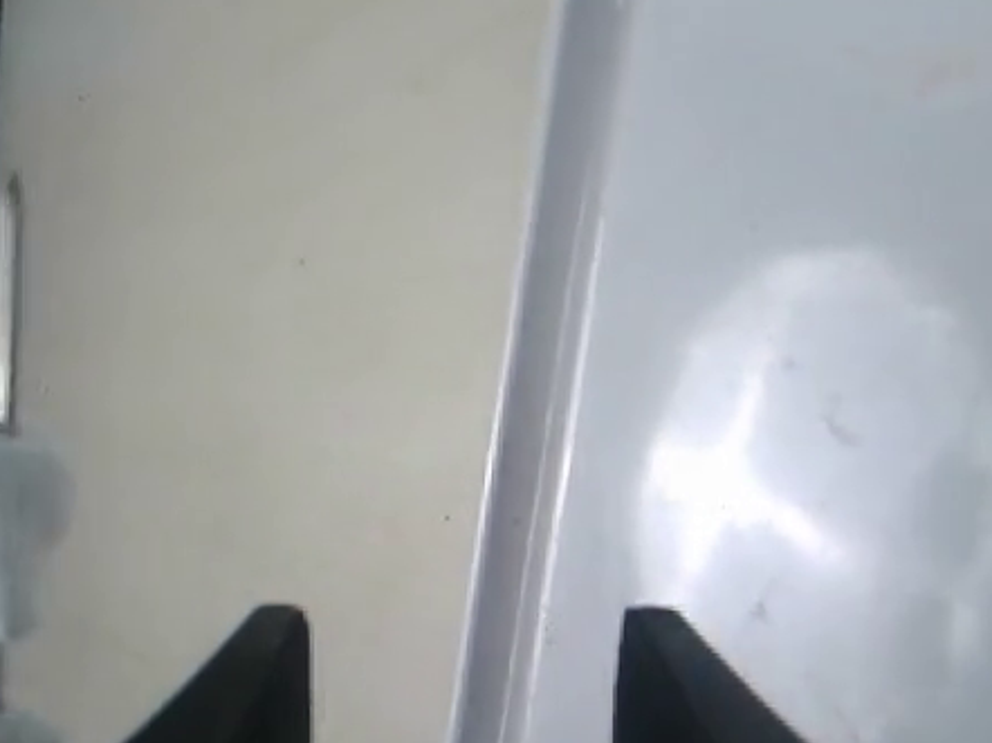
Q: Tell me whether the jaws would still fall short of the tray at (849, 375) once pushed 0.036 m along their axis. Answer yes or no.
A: yes
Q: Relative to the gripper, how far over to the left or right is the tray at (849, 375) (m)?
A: That's 0.065 m to the right.
